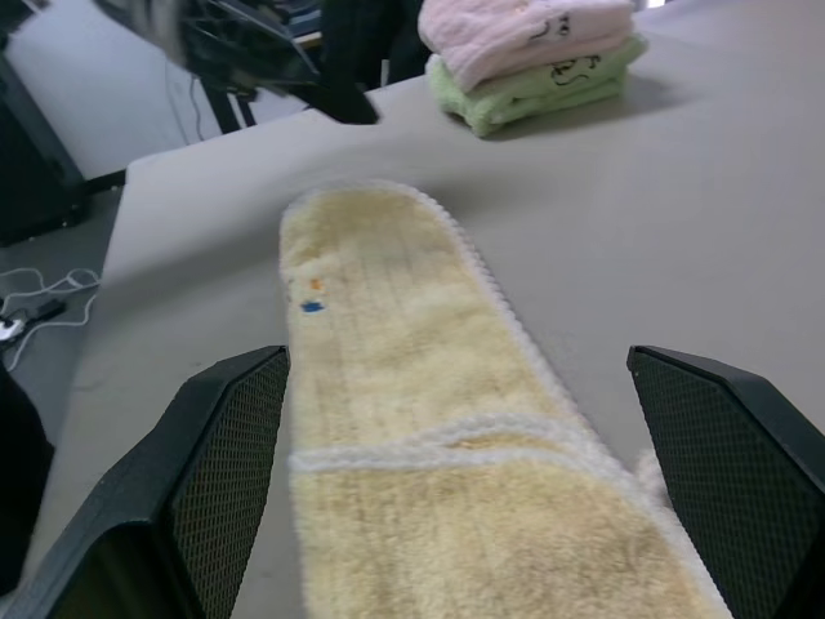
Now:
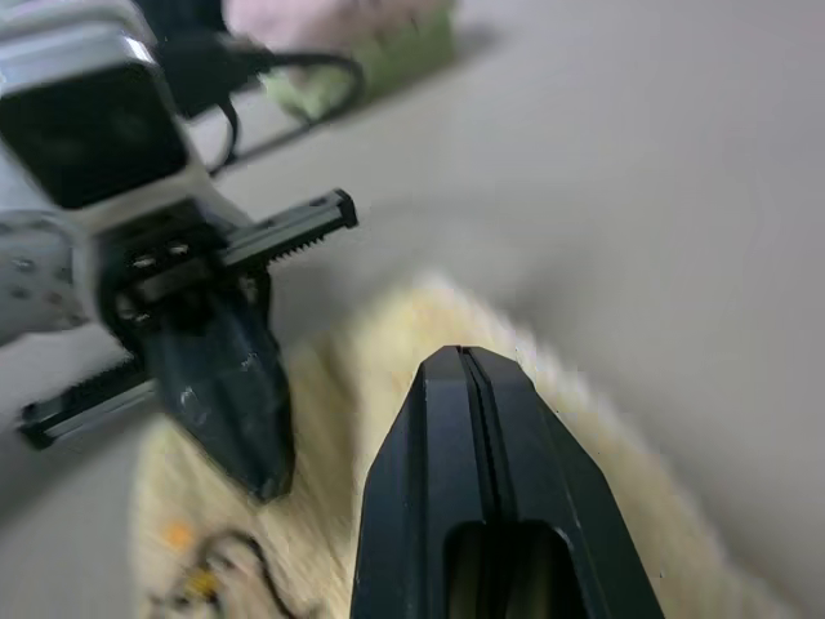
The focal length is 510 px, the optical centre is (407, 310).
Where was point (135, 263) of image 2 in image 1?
moved
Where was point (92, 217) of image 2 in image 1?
moved
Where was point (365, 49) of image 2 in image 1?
[539, 75]
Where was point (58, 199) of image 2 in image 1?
moved
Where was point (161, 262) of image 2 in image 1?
moved
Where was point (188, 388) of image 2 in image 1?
moved
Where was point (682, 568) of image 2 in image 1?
out of view
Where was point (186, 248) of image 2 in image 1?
moved
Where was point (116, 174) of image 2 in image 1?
moved
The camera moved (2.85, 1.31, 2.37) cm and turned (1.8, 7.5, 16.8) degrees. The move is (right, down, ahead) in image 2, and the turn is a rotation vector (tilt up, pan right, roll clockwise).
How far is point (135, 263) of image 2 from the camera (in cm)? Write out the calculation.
In image 1: it moved, so can't triangulate
Depth by eye ≈ 14.8 cm
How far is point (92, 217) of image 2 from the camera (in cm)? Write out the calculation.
In image 1: it moved, so can't triangulate
Depth by eye ≈ 14.2 cm
